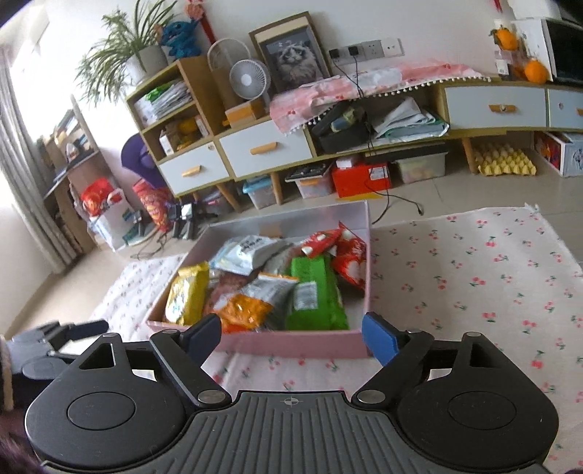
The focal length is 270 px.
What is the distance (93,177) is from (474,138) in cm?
238.0

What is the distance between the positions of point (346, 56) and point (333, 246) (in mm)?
1058

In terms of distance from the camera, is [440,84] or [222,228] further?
[440,84]

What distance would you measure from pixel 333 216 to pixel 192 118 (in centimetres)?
115.9

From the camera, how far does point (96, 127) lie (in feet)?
4.690

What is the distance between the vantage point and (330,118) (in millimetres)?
894

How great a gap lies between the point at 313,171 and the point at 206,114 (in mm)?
523

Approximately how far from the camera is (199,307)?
0.296 m

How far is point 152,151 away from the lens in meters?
1.174

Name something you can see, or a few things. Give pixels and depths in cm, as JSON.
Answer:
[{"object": "orange packet", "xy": [248, 309], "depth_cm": 23.5}, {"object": "pink box", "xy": [292, 344], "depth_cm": 23.0}, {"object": "cherry-print cloth", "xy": [473, 277], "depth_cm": 24.1}, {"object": "yellow packet", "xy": [185, 295], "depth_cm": 29.8}, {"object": "green packet", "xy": [313, 291], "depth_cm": 24.4}]

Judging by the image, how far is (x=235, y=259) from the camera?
1.081 feet

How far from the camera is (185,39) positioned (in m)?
0.930

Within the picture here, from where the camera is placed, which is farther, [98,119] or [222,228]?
[98,119]

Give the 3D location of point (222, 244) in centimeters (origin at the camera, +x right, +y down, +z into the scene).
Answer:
(-11.2, -1.2, 42.5)

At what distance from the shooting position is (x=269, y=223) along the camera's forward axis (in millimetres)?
396

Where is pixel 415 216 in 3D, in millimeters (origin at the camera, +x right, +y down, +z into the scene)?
(424, -123, 869)

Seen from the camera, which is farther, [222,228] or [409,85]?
[409,85]

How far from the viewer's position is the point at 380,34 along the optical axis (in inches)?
33.20
